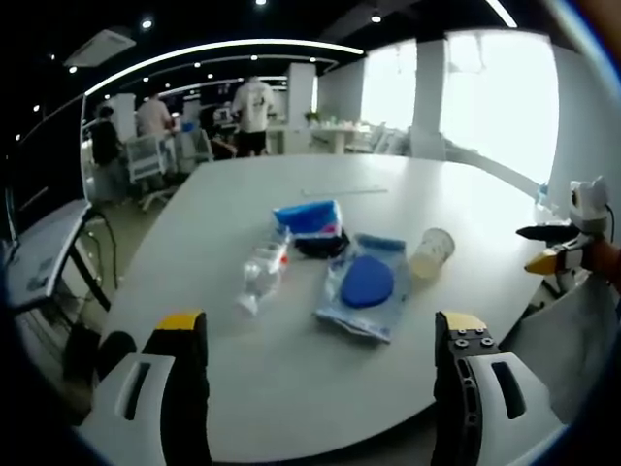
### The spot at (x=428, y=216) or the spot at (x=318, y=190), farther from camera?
The spot at (x=318, y=190)

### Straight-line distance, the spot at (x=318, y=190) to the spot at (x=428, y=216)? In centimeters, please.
Approximately 34.2 cm

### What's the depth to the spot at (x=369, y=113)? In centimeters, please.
Approximately 390.7 cm

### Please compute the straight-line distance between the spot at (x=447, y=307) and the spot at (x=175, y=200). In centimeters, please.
Approximately 76.7 cm

